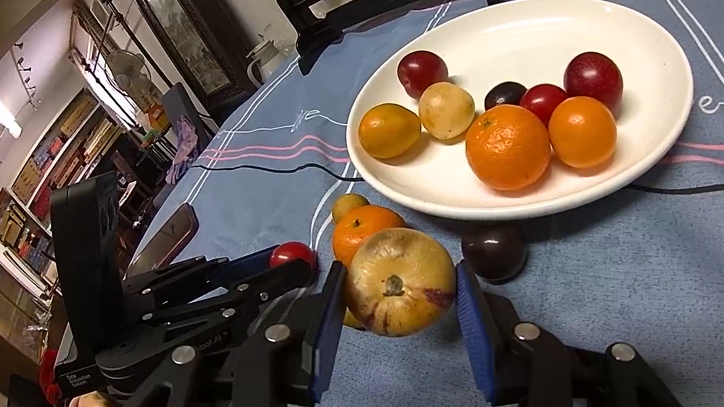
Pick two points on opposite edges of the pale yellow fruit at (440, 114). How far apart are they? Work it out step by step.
Physical span ≈ 3.6 cm
Edge pixels: (426, 129), (465, 90)
Span in pixels = √((465 - 426)² + (129 - 90)²) = 55 px
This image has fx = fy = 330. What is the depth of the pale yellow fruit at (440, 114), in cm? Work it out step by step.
Distance from the camera = focal length · physical span / span in pixels = 330 · 3.6 / 55 = 21.6 cm
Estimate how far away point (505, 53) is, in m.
0.267
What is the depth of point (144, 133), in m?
2.651
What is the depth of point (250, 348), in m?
0.069
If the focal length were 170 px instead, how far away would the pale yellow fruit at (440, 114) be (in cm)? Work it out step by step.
Distance from the camera = focal length · physical span / span in pixels = 170 · 3.6 / 55 = 11.1 cm
